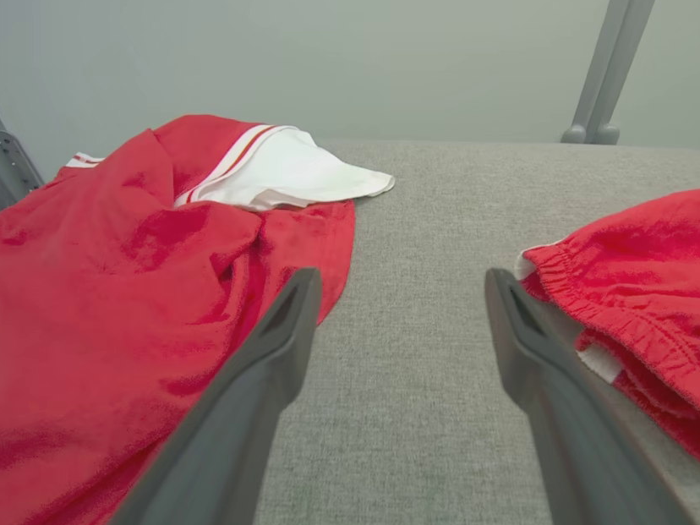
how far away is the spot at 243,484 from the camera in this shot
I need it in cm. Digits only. 6.6
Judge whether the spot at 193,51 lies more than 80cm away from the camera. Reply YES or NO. NO
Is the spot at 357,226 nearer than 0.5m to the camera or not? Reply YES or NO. YES
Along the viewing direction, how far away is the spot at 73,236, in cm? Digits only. 24.6
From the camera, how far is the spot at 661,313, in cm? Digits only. 15.9
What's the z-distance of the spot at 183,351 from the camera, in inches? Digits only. 7.4
